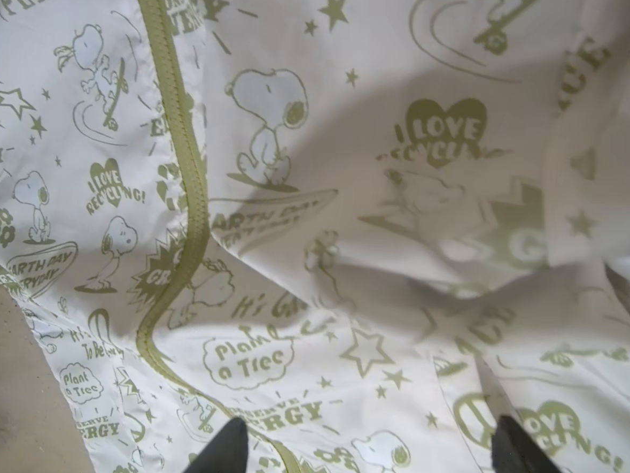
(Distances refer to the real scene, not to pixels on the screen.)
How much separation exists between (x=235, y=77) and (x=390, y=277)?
0.115 metres

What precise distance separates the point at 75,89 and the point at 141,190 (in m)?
0.076

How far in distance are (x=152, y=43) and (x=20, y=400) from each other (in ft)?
1.467

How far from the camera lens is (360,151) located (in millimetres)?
171

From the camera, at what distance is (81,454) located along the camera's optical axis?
1.443 ft

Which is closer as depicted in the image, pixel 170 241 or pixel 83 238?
pixel 170 241

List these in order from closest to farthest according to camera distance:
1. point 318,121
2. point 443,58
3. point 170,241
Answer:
point 443,58, point 318,121, point 170,241

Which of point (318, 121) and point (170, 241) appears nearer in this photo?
point (318, 121)

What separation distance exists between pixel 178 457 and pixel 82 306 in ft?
0.521

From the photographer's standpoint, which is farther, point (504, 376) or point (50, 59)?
point (50, 59)

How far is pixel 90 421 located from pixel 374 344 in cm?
32.6

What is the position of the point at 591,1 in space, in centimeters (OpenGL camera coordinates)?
(10.0, 7.9, -11.6)

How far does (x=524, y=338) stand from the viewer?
11.5 cm

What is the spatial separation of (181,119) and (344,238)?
0.500 ft

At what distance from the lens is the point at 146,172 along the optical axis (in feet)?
0.828

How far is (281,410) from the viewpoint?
0.697 ft

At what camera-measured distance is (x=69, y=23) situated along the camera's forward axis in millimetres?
241

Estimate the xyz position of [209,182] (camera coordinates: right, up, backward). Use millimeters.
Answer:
(-49, 24, -184)

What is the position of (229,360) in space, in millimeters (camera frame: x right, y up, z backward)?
(-43, -62, -202)

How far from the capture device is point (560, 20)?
12.1 cm

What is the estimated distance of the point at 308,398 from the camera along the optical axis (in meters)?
0.201

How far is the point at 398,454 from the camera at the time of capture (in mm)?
192

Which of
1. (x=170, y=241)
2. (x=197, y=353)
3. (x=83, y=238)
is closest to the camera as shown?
(x=197, y=353)
